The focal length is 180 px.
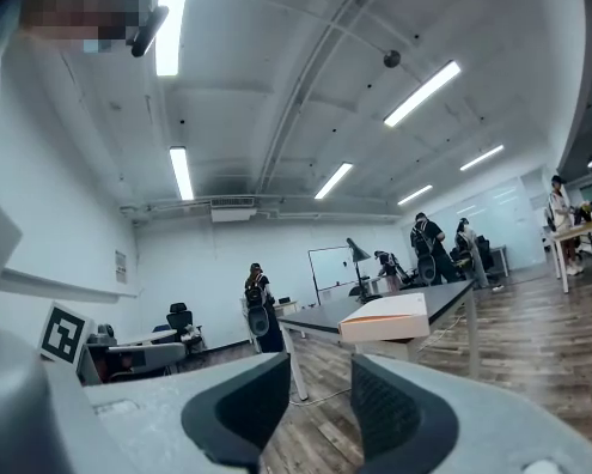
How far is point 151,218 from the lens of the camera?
12.543ft

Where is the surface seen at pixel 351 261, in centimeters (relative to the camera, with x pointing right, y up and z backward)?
(130.9, -57.2, -415.4)

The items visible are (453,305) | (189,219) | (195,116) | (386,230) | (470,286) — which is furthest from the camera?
(386,230)

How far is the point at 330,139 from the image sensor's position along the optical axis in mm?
3458

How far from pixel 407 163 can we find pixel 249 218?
4594mm

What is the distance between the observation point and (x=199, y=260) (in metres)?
3.881

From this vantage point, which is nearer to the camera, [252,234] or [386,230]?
[252,234]

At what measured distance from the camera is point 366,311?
54.6cm

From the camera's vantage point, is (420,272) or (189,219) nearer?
(420,272)

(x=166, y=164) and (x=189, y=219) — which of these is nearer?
(x=166, y=164)

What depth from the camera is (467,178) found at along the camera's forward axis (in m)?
3.914

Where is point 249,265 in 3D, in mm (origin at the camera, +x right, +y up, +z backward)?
(-1104, -644, -4204)

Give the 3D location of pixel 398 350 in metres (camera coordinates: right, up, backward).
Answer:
(0.282, -0.309, -0.392)

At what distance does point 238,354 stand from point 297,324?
8.641ft

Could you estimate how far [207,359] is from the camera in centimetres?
280.1

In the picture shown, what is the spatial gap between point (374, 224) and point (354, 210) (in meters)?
1.121

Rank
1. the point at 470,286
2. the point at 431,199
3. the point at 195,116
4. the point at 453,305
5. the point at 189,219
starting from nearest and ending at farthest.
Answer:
the point at 453,305, the point at 470,286, the point at 195,116, the point at 189,219, the point at 431,199

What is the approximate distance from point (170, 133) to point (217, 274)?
2845 millimetres

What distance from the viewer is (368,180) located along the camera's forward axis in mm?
5242

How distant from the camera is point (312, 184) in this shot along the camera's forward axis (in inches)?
198.39

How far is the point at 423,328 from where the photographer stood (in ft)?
1.101

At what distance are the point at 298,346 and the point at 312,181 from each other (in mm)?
4008

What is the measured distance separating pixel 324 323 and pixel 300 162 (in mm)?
3856
